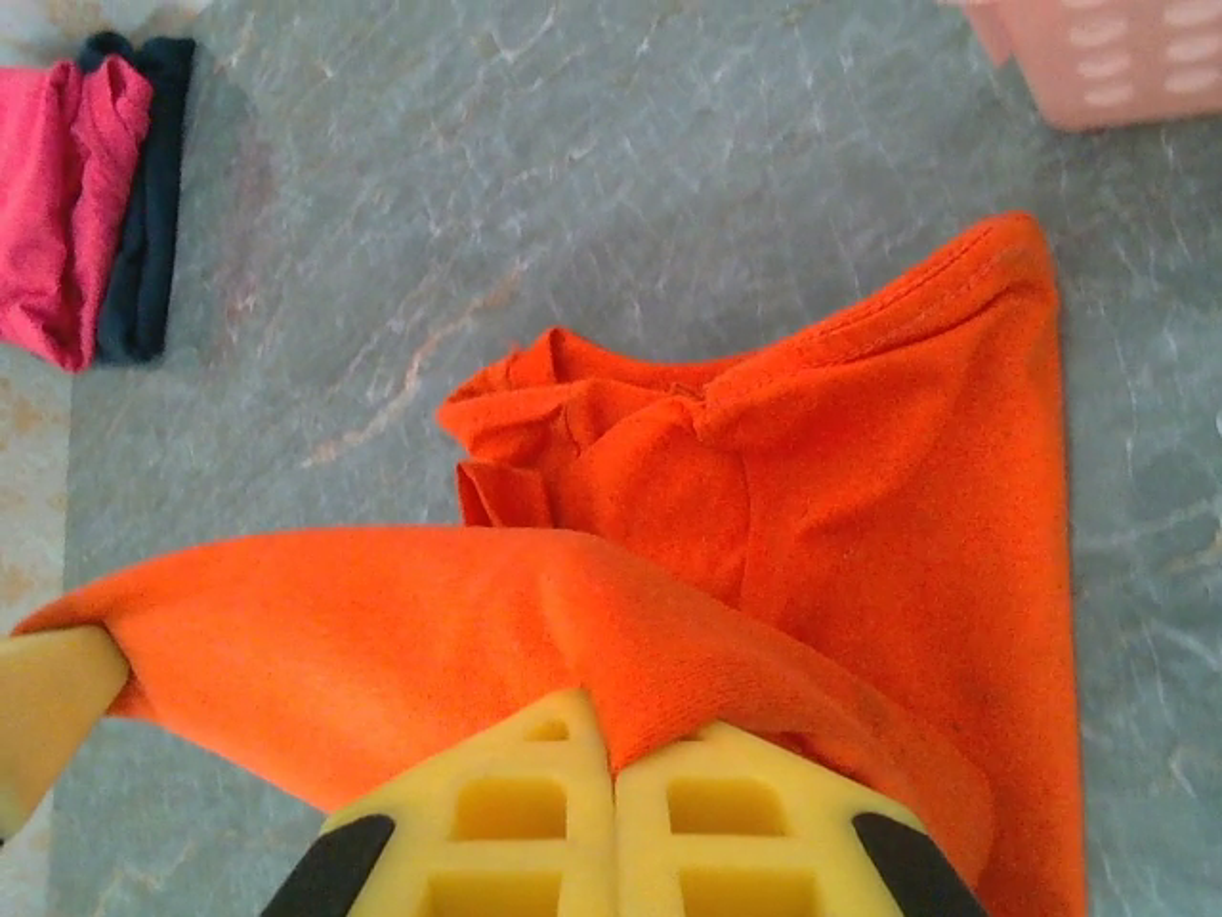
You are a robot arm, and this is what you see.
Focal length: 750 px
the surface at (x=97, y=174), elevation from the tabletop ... 45 millimeters.
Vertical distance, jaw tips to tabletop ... 139 millimeters.
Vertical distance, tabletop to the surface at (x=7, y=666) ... 169 millimeters.
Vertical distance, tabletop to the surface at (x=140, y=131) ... 28 millimeters.
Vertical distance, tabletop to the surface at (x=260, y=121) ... 0 millimeters.
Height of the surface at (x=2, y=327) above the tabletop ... 67 millimeters.
